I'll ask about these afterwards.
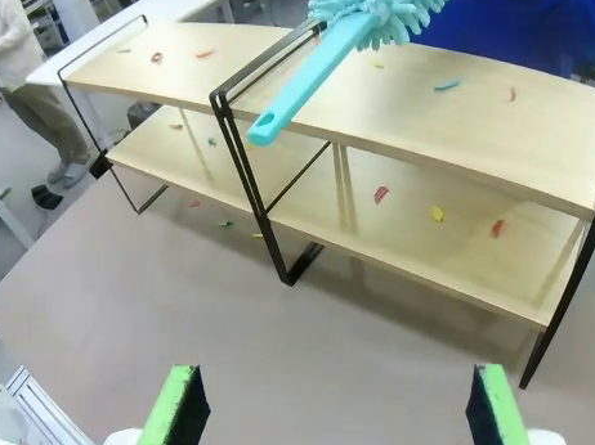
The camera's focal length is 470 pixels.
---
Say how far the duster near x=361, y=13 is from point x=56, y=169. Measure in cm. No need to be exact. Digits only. 288
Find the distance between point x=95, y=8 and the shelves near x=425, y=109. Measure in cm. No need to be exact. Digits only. 501
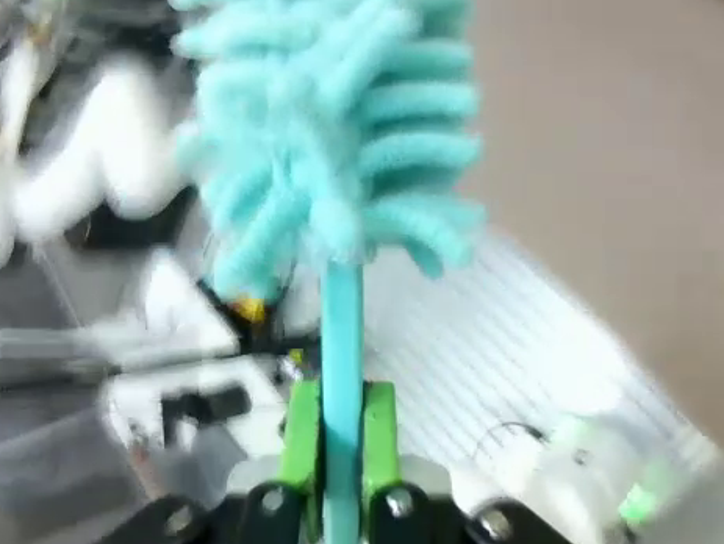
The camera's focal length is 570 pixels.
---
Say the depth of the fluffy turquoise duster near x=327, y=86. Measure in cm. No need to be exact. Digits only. 10
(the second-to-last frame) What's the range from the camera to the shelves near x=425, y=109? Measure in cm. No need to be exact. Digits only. 44
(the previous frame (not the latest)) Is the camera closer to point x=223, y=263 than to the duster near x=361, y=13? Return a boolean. False
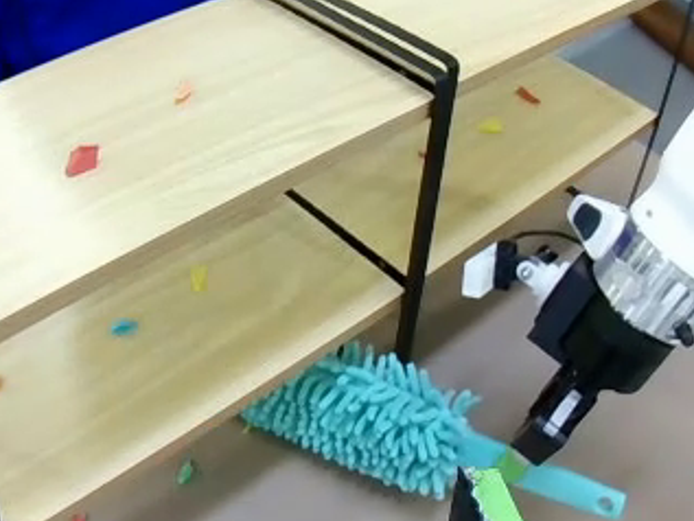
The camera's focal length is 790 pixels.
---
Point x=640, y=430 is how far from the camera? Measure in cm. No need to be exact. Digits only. 74
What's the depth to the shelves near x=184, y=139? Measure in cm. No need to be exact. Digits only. 45
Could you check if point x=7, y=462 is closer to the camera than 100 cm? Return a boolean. True
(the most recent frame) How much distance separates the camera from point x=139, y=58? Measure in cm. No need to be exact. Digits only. 51
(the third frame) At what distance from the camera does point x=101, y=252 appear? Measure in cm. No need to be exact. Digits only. 38
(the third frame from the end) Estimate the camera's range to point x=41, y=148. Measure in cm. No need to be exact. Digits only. 306
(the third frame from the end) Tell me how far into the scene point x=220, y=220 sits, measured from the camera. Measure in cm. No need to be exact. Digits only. 89
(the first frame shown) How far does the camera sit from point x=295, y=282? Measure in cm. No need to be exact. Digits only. 75
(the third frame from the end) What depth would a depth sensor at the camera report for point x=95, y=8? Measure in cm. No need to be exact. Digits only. 431
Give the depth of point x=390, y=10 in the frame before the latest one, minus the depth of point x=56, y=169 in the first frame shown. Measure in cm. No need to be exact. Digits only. -264
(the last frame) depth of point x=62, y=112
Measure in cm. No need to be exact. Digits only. 46
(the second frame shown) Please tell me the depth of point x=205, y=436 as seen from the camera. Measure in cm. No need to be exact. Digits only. 114
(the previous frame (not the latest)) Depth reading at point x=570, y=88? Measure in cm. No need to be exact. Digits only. 63
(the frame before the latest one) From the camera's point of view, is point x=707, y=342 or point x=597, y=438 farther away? point x=597, y=438
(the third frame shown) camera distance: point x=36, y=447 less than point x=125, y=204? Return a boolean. False
